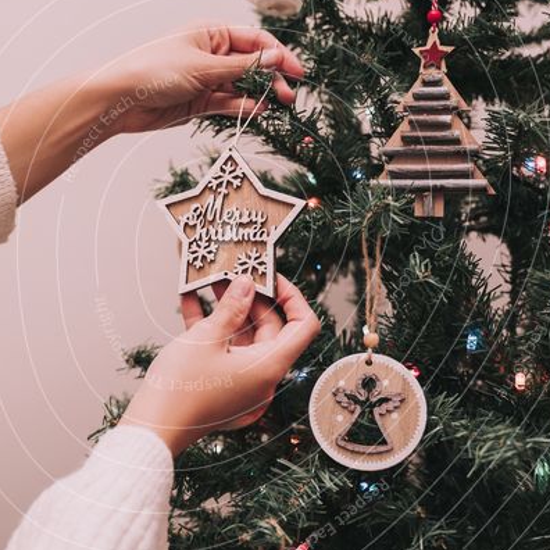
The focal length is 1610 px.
(1) The wooden angel disc ornament seen at (368, 399) is how far from the wooden star ornament seen at (229, 225)? (Unit: cm)
Solution: 15.0 centimeters.
(2) What's the range from the camera to the wooden angel disc ornament seen at (368, 399)? (Unit: cm)
Solution: 98.0 centimeters.
(3) Give me the depth of the wooden tree-shaped ornament seen at (432, 139). (Unit: cm)
Solution: 99.4 centimeters.
(4) What depth does the camera see the beaded string on ornament seen at (371, 295) at? (Unit: cm)
Solution: 100.6 centimeters.
(5) Camera-to-wooden star ornament seen at (229, 225) range? (Unit: cm)
Solution: 104.0 centimeters.
